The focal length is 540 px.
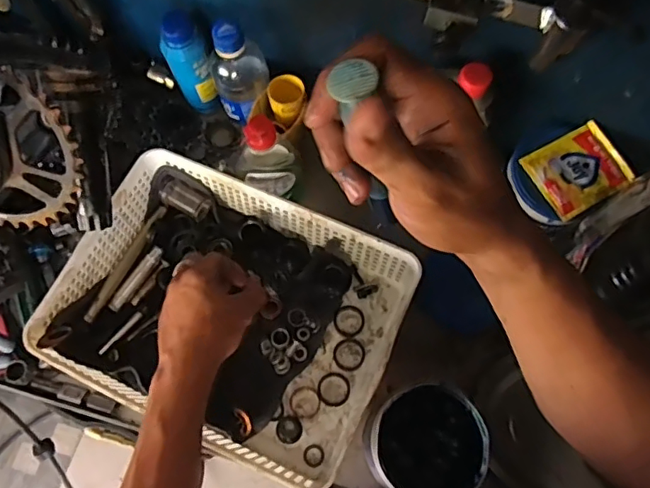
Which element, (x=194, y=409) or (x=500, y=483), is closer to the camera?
(x=194, y=409)

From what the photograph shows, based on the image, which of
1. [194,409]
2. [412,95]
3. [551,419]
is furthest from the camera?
[194,409]

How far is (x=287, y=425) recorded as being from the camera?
55.8 cm

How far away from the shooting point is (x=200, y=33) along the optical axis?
58.1 centimetres

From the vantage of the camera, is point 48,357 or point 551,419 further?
point 48,357

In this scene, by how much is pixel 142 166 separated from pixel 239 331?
8.80 inches

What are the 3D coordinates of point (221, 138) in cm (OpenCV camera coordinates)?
(-13.2, -13.4, 68.1)

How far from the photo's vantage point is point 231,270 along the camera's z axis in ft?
1.840

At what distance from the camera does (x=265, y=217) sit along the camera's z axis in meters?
0.616

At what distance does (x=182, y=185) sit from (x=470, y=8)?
1.183 ft

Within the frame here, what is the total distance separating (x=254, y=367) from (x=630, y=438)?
353mm

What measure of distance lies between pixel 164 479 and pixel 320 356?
9.02 inches

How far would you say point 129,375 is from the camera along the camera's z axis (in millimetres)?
570

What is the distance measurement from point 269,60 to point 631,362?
46.9cm

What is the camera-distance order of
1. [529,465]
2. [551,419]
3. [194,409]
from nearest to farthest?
1. [551,419]
2. [194,409]
3. [529,465]

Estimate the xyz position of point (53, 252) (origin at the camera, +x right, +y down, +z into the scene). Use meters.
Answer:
(-0.315, 0.010, 0.622)

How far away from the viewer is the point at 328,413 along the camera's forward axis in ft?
1.860

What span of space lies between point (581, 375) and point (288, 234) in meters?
0.363

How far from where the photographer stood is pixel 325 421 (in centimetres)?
56.4

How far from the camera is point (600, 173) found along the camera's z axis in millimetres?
569

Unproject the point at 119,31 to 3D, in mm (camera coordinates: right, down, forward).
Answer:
(-253, -261, 656)

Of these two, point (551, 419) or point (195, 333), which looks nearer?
point (551, 419)

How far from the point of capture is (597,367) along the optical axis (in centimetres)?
33.8
